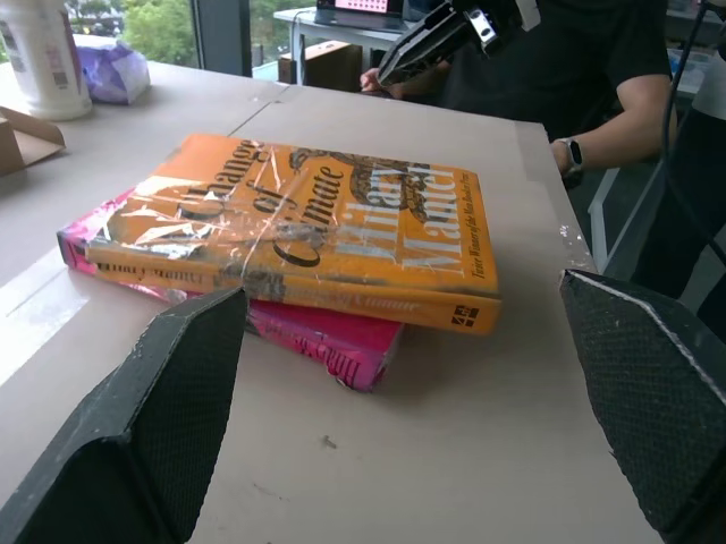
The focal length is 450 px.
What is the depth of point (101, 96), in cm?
52.1
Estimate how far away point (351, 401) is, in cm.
22.4
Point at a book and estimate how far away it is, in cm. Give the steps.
Location: (371, 237)
Opposite edges: (126, 201), (493, 254)
Span in pixels = √((493 − 126)² + (254 − 201)²) = 371 px
True span ≈ 21.9 cm
Distance = focal length × true span ÷ span in pixels = 450 × 21.9 ÷ 371 = 26.6 cm
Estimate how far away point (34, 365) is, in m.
0.22
